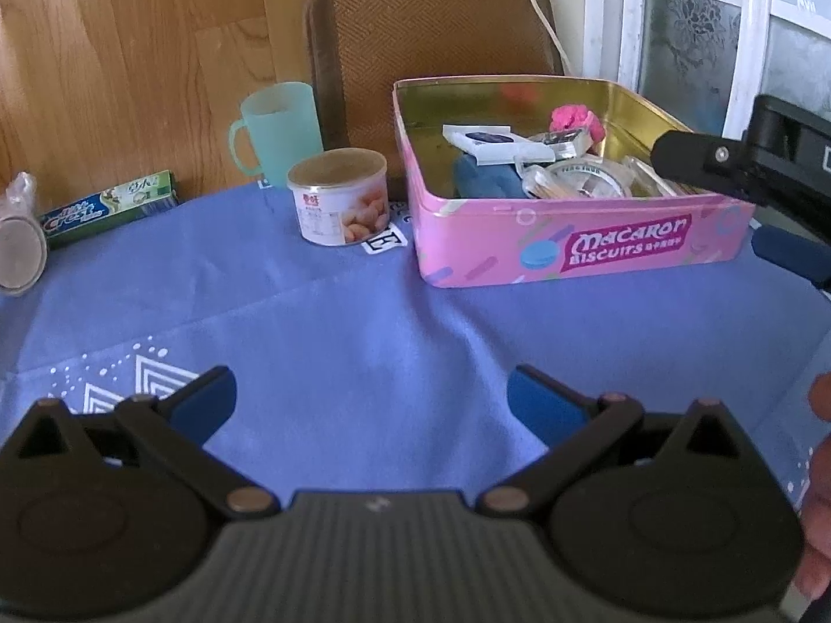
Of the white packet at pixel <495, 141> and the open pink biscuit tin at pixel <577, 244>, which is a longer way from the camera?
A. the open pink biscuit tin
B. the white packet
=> B.
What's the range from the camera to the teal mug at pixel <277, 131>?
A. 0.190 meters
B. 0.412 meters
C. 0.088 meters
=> B.
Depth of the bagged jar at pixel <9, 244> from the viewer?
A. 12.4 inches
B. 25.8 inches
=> A.
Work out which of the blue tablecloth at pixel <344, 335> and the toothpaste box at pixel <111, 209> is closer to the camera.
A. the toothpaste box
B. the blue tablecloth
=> B.
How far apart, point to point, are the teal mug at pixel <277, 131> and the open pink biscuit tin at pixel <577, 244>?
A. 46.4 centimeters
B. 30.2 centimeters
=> B.
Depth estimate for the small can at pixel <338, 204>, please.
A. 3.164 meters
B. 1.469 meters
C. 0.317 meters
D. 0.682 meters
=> C.
